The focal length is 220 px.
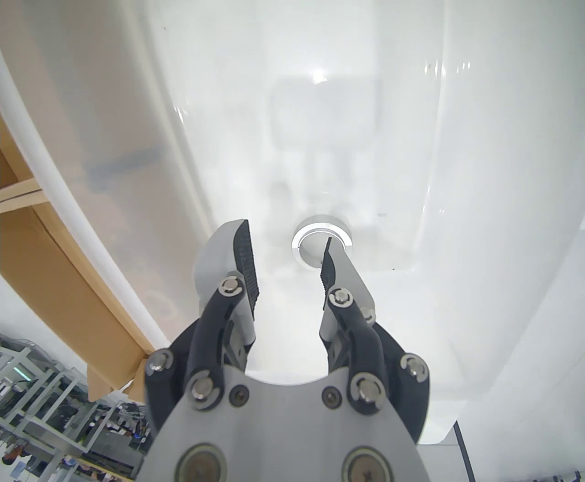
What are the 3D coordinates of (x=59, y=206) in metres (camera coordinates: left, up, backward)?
(0.099, 0.017, -0.089)

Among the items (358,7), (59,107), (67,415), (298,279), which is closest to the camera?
(59,107)

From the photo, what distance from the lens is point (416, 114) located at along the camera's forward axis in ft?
0.43

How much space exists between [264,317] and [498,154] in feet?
0.81

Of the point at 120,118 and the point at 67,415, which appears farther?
the point at 67,415

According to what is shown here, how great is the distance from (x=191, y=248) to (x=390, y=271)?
16.9 cm

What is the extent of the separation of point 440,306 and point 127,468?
4342mm

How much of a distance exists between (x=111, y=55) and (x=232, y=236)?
11.9 centimetres

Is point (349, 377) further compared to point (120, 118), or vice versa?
point (120, 118)

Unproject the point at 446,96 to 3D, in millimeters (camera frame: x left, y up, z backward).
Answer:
(-95, 88, -122)

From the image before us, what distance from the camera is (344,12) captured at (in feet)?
0.36

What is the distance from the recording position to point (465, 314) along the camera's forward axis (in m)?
0.12

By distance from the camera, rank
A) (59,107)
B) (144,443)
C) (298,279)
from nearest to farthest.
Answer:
(59,107) → (298,279) → (144,443)

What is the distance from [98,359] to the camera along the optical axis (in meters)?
0.31

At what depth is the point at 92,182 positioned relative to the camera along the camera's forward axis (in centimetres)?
10.0

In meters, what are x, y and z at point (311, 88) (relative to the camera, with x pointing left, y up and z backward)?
(-0.016, 0.097, -0.133)

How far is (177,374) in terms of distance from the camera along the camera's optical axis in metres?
0.07

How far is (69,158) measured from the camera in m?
0.09

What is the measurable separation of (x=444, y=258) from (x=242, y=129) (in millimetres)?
186

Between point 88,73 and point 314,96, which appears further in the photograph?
point 314,96

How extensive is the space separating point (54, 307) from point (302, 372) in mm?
336

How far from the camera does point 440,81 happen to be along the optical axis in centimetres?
12.0

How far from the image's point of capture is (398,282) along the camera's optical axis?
19.1cm
